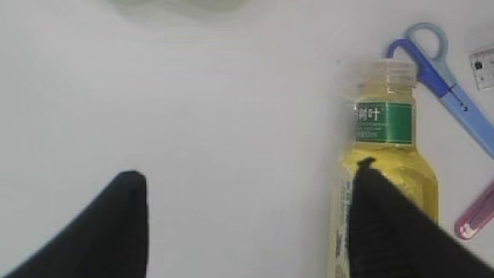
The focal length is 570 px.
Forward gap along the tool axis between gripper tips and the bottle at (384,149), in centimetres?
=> 24.3 cm
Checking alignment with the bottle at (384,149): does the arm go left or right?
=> Right
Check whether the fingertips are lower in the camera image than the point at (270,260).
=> No
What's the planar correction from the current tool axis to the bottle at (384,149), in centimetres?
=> Right 9.5 cm; down 12.5 cm
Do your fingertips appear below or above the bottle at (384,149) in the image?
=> Below
